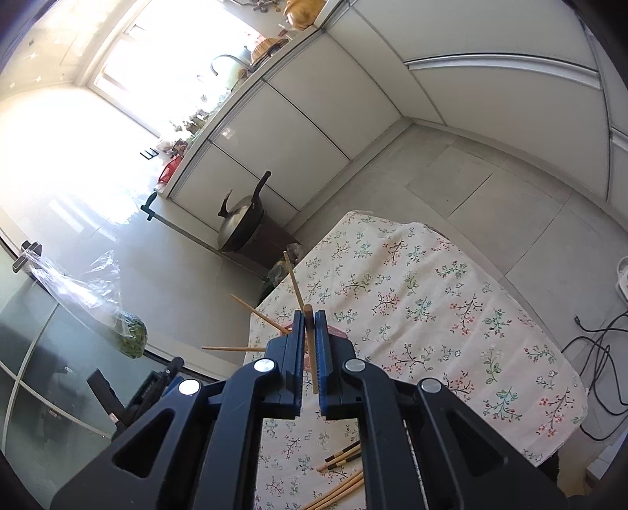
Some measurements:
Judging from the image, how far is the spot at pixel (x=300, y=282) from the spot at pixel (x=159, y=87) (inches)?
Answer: 73.9 in
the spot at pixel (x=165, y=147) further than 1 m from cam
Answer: yep
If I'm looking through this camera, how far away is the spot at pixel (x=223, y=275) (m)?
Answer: 1.131 m
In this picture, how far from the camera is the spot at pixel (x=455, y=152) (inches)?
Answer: 31.3 in
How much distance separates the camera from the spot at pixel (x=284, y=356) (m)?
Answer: 0.086 m
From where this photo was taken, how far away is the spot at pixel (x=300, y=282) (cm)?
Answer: 61.8 cm
